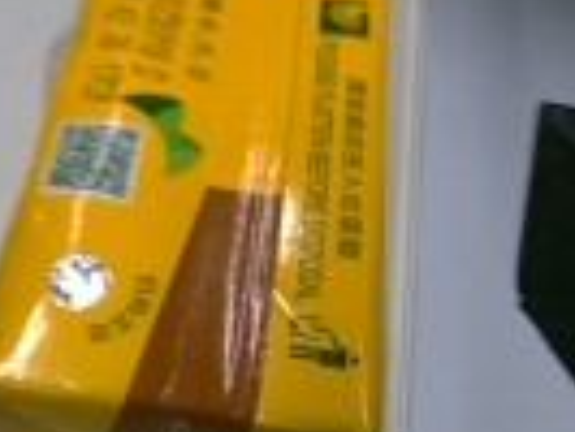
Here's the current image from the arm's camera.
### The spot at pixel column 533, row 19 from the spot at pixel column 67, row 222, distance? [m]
0.212m

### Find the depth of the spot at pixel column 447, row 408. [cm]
20.9cm

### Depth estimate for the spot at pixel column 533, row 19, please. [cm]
27.8cm

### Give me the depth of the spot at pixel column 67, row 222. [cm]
9.6cm

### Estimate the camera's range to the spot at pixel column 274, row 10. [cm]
11.8cm

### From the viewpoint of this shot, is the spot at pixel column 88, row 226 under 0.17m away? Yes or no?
yes

